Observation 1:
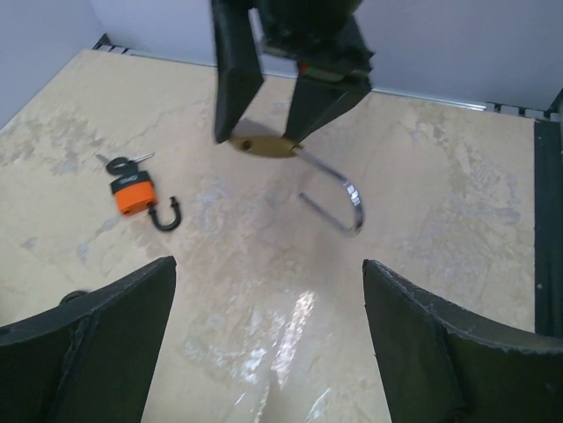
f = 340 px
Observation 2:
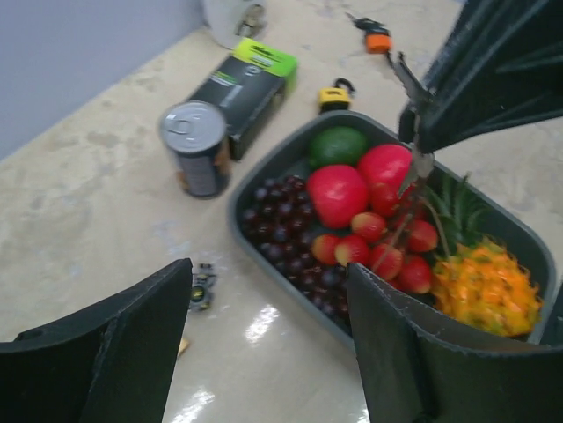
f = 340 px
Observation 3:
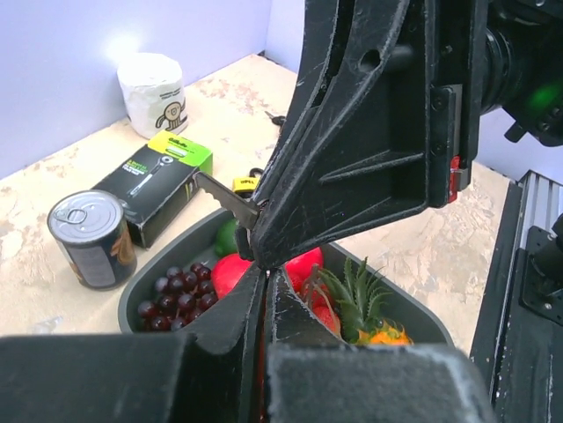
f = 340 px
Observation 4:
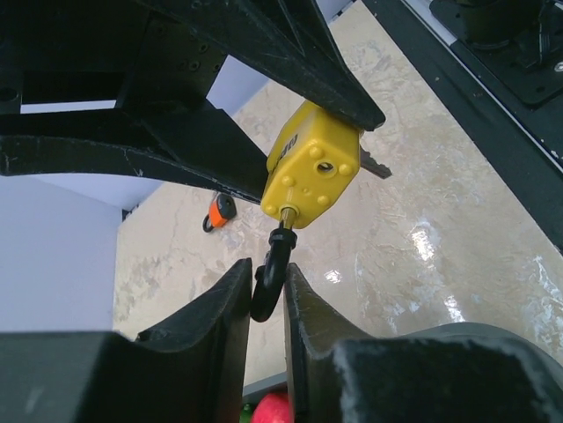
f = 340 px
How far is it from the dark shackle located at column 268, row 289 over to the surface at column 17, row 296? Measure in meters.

0.674 meters

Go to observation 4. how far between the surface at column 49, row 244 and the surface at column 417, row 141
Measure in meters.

0.707 meters

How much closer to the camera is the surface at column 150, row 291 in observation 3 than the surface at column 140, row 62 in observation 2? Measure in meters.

0.169 meters

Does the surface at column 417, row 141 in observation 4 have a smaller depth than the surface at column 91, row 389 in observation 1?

nope

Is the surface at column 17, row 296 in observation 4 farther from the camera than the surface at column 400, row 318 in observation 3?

yep

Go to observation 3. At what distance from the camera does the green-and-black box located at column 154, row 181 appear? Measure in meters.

0.494 meters

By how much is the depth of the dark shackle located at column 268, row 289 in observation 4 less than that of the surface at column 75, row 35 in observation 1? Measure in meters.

0.451 meters

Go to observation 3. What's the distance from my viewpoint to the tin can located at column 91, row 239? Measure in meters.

0.355 meters

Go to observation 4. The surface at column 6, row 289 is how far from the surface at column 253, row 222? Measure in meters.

0.460 meters

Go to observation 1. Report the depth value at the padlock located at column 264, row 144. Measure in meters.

0.250 meters

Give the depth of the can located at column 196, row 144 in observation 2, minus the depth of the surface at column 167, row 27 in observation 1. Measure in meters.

-0.187 meters

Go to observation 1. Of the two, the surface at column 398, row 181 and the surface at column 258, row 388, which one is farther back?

the surface at column 398, row 181

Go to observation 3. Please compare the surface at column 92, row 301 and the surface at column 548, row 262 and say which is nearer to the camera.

the surface at column 92, row 301

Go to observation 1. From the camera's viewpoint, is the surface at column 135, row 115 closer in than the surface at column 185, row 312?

nope

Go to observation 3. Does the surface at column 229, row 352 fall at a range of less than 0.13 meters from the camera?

yep

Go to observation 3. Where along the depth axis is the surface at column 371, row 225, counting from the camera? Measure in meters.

0.138 meters

